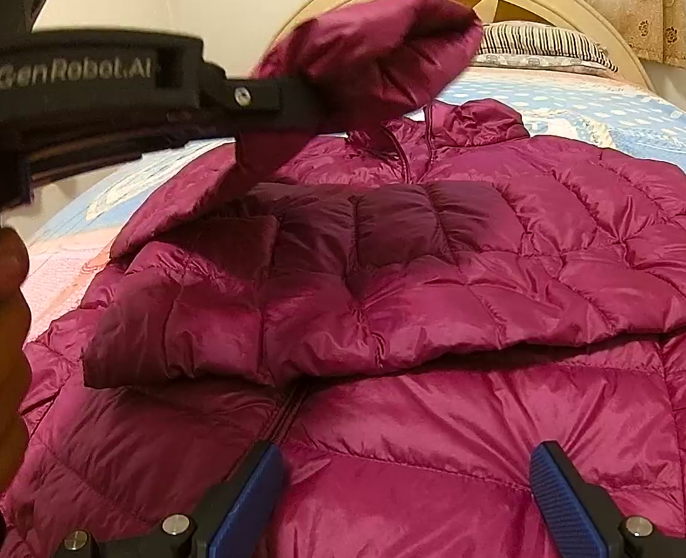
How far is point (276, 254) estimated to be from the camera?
0.641 ft

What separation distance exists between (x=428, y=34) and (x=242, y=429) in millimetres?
154

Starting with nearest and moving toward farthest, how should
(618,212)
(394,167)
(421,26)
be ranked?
(421,26), (618,212), (394,167)

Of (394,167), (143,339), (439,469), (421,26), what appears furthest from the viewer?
(394,167)

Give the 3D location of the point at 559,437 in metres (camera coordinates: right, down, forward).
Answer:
(0.063, 0.045, 0.094)

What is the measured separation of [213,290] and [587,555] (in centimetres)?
16.7

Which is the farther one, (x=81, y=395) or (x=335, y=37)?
(x=81, y=395)

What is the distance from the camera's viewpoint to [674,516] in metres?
0.059

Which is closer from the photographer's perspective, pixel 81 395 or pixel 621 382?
pixel 621 382

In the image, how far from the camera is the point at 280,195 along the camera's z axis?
246mm

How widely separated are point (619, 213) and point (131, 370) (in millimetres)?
246

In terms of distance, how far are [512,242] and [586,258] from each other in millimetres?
37

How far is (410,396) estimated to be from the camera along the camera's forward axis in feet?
0.390

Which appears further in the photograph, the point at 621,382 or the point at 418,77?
the point at 418,77

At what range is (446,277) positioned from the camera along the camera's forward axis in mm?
151

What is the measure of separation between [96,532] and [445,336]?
5.68 inches

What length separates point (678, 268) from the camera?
126 mm

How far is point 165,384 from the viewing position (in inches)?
5.73

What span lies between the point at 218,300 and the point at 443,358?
0.317 feet

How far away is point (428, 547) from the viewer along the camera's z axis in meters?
0.076

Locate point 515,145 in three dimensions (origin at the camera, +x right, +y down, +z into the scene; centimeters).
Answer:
(14.4, -12.2, 30.1)

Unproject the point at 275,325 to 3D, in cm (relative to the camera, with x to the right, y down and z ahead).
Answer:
(-2.7, 1.8, 15.0)

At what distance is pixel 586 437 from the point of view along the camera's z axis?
90 mm
